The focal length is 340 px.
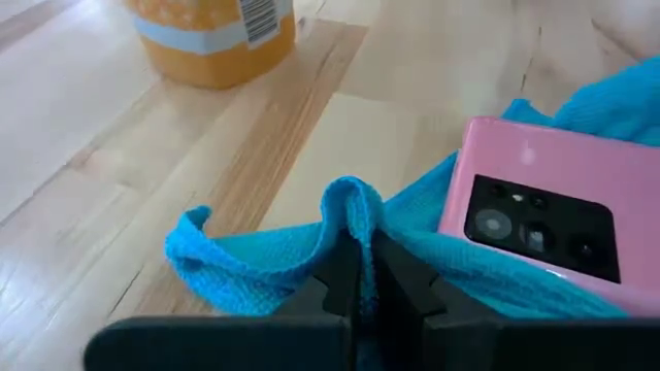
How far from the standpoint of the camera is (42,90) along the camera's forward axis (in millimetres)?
168

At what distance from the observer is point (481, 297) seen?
3.83 inches

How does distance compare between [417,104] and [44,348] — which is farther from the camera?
[417,104]

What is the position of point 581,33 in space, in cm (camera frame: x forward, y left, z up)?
(20.9, -15.7, 9.8)

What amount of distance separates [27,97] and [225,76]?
0.099 meters

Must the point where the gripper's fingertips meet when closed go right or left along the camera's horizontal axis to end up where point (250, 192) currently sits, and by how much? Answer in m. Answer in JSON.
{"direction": "left", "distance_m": 0.043}

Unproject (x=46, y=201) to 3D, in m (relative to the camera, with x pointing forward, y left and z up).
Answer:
(0.127, 0.110, -0.005)

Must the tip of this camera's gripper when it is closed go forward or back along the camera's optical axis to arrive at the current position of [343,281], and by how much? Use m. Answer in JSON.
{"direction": "back", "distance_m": 0.039}

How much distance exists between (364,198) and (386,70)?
0.346 feet

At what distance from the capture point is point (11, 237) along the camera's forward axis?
117mm

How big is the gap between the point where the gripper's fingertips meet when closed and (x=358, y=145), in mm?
53

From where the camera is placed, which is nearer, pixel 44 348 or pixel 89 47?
pixel 44 348

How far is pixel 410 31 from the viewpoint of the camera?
0.207 metres

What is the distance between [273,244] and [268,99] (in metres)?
0.086

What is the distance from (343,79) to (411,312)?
139 mm

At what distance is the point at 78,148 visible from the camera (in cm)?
14.3

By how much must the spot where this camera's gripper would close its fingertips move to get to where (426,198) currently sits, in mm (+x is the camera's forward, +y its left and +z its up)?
(16, -25, 15)

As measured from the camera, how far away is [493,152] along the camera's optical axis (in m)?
0.123

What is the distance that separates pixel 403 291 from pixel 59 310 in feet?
0.351

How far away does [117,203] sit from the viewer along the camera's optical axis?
12.7 centimetres

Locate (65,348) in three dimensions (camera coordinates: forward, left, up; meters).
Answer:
(0.096, 0.078, -0.047)

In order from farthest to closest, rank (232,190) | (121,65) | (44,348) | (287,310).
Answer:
(121,65), (232,190), (44,348), (287,310)

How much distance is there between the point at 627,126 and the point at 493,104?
0.054m

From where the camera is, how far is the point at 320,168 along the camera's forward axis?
0.458ft

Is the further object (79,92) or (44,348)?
(79,92)

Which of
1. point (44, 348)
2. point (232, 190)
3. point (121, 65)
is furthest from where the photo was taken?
point (121, 65)

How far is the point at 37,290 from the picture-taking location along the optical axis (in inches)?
4.18
